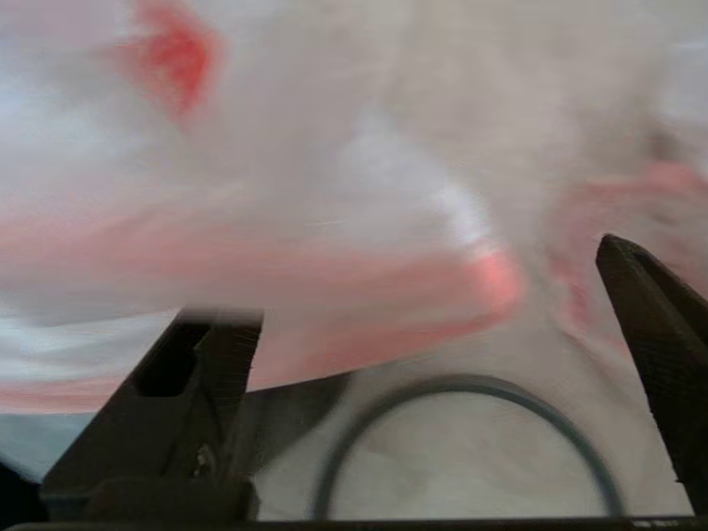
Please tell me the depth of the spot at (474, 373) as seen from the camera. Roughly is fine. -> 37 cm
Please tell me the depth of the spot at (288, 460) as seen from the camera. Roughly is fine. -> 39 cm
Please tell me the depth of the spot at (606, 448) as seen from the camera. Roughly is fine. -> 34 cm
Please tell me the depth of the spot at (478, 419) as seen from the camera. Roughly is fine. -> 36 cm
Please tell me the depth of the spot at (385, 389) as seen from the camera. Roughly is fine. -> 38 cm
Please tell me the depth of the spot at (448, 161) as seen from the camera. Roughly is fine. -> 39 cm
